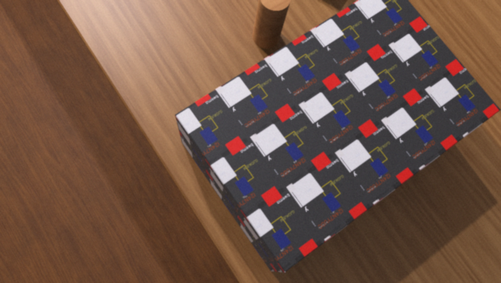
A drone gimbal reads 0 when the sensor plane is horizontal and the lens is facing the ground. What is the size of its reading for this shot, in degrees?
Approx. 15 degrees

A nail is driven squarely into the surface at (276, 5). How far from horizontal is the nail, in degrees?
Approx. 90 degrees

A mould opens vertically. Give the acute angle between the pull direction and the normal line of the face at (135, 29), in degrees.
Approx. 0 degrees

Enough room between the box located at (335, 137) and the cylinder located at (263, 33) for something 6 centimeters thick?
Nope

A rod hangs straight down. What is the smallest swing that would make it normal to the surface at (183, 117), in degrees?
Approx. 0 degrees

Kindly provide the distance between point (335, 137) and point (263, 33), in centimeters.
Approx. 15 centimeters

